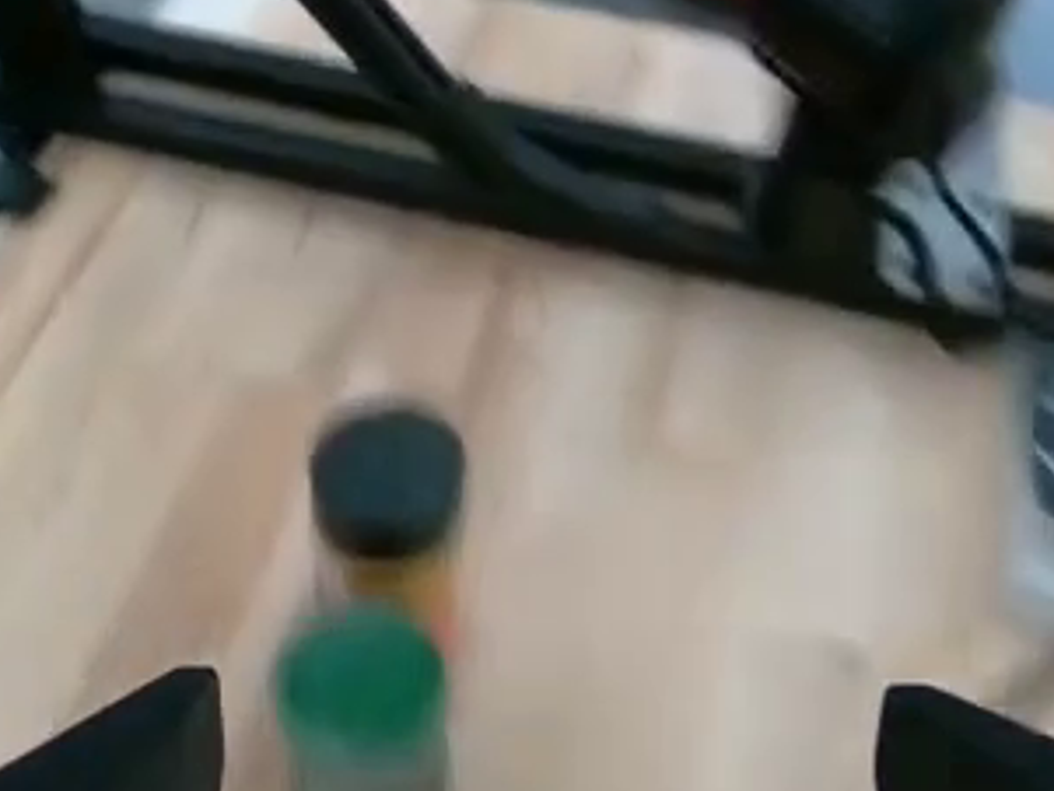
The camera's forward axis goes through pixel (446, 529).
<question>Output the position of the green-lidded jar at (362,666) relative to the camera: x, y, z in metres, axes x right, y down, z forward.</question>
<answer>-0.022, 0.033, 0.285</answer>
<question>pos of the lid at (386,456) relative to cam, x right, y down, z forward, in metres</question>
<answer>-0.018, -0.021, 0.317</answer>
